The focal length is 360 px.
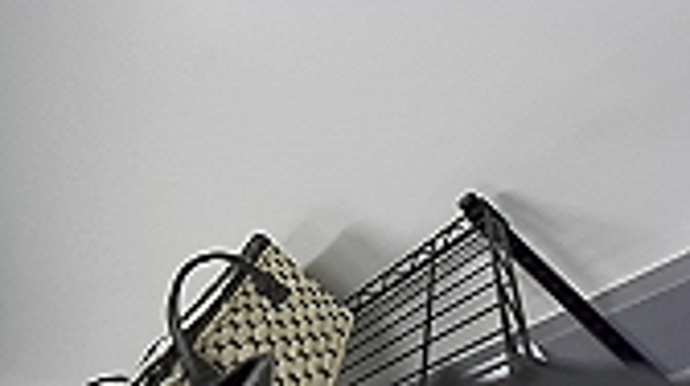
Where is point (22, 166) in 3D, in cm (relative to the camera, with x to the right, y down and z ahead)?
(-65.0, -6.2, 74.1)

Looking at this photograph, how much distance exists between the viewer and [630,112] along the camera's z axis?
39.4 cm

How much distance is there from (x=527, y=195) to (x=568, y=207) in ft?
0.165

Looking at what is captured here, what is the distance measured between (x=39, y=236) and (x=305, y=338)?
76.5 centimetres

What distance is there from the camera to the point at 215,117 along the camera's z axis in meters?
0.547

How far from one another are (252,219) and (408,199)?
269 mm

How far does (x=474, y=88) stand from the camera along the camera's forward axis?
1.411 feet

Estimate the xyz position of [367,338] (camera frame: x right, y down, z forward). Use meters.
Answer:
(0.058, 0.252, 0.633)

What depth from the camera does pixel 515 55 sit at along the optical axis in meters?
0.404

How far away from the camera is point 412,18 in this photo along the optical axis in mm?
421

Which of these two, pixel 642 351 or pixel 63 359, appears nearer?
pixel 642 351

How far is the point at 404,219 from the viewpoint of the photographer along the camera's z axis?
0.531 meters

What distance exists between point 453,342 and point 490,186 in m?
0.290

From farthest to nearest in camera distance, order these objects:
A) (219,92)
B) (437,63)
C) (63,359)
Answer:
(63,359), (219,92), (437,63)

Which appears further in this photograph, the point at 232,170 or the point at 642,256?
the point at 232,170

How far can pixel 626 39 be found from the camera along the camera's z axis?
14.53 inches

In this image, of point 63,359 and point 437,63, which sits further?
point 63,359

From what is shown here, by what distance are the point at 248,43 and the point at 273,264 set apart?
11.80 inches

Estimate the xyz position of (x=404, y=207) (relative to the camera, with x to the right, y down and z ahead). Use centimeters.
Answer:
(10.2, 1.6, 52.3)

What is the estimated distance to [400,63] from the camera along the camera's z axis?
445 mm

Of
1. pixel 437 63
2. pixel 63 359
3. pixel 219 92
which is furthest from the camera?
pixel 63 359

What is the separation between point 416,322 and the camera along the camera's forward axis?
59.6cm

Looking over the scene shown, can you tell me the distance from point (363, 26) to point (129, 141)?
0.449 metres
